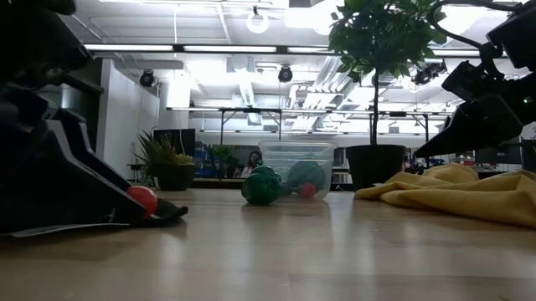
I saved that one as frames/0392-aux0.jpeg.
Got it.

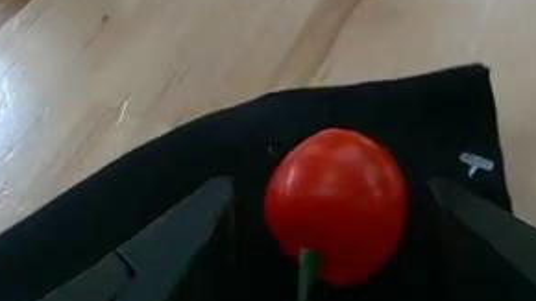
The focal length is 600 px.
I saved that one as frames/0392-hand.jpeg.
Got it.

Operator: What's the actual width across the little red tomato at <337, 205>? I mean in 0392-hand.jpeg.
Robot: Roughly 2.3 centimeters.
